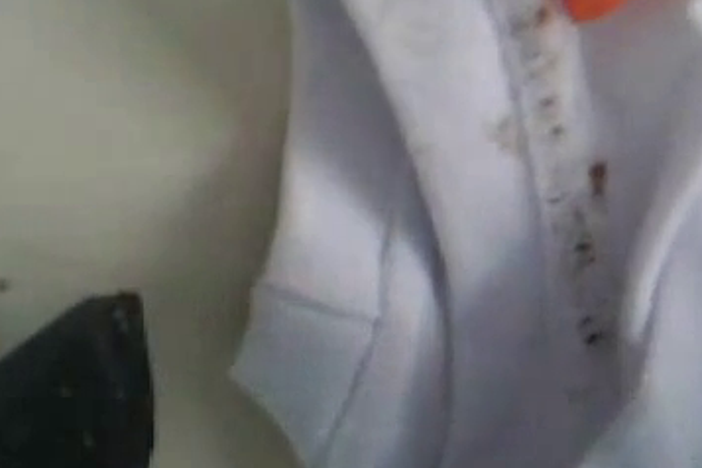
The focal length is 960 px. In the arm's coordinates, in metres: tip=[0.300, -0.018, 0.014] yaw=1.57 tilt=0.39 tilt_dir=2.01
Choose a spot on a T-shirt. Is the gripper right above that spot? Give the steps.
T-shirt: pixel (463, 325)
Where the gripper would land: (412, 313)
Error right in the picture ~ 0.006 m
Error up in the picture ~ -0.002 m
Picture right, in the arm's axes = (cos(yaw), sin(yaw)) = (cos(1.57), sin(1.57)) = (0.001, 1.000)
Picture up, in the arm's axes = (-sin(yaw), cos(yaw)) = (-1.000, 0.001)
Move = error right * picture right + error up * picture up = 0.006 * (0.001, 1.000) + (-0.002) * (-1.000, 0.001) = (0.002, 0.006) m
Goal = tip + move = (0.300, -0.018) + (0.002, 0.006) = (0.302, -0.012) m
Length of the move = sqrt(0.002**2 + 0.006**2) = 0.006 m
Lined up (within 0.02 m)? 0.006 < 0.02, so yes
